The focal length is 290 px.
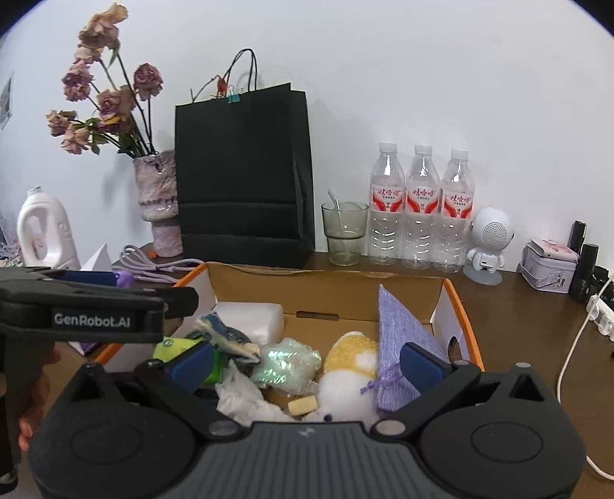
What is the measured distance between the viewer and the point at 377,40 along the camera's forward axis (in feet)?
1.241

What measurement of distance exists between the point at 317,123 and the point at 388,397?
1.606 ft

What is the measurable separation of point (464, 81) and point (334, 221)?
37.0 centimetres

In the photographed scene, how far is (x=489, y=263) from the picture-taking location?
453mm

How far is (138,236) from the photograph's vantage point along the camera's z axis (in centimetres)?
76.3

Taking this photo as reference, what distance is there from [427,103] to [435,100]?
0.053 ft

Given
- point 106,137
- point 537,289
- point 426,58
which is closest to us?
point 426,58

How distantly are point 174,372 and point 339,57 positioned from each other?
55.9 centimetres

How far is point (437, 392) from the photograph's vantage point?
7.0 cm

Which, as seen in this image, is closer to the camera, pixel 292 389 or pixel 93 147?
pixel 292 389

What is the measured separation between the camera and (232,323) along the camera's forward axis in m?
0.314

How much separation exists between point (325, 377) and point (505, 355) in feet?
0.798

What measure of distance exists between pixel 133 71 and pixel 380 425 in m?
0.891

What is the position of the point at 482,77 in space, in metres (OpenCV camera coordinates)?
(0.316, -0.361, 0.350)

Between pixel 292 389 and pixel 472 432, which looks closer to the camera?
pixel 472 432

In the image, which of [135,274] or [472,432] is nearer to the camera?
[472,432]

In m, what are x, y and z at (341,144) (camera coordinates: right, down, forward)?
(0.062, -0.250, 0.498)

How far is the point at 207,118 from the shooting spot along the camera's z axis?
43.9cm

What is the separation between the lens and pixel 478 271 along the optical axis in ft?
1.542

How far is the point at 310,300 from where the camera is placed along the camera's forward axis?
0.378 metres

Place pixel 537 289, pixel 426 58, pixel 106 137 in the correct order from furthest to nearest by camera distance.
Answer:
pixel 106 137 → pixel 537 289 → pixel 426 58

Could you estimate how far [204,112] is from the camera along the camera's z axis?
43.7 centimetres

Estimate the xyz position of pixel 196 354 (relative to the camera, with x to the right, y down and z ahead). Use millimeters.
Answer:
(-49, 34, 116)
